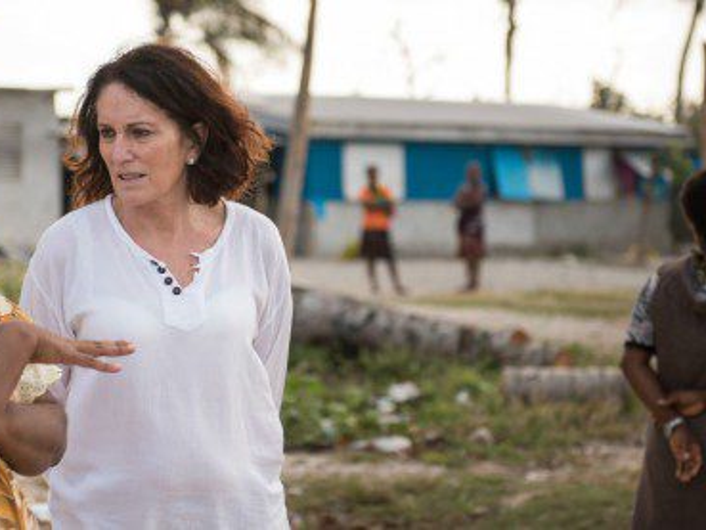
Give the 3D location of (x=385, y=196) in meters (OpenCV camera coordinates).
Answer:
(0.39, -0.82, 17.62)

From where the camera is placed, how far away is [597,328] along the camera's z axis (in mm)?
13675

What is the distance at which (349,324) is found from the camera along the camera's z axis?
11.4 m

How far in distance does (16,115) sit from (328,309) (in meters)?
10.7

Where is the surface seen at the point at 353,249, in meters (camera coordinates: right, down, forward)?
(0.00, -0.26, 25.34)

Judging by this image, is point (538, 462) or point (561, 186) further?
point (561, 186)

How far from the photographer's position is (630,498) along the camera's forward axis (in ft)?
22.2

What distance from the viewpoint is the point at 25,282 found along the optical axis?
10.3ft

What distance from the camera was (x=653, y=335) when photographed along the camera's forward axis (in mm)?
4362

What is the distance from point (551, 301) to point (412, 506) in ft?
32.7

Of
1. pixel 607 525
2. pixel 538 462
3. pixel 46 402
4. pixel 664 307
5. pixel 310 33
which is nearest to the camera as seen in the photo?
pixel 46 402

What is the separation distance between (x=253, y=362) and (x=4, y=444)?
864mm

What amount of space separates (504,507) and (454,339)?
14.1ft

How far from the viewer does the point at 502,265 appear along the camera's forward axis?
24.4m

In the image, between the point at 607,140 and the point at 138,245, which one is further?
the point at 607,140

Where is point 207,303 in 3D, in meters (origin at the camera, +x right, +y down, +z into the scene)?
(-0.30, 0.08, 3.06)

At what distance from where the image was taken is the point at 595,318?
14695 mm

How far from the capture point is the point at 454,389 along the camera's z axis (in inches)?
390

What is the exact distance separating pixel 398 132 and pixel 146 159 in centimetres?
2299

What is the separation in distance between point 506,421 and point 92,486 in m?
5.88

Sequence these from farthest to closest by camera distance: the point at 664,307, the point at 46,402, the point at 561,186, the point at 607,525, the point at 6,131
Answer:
the point at 561,186
the point at 6,131
the point at 607,525
the point at 664,307
the point at 46,402

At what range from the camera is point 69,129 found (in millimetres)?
3427

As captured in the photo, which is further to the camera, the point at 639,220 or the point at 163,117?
the point at 639,220
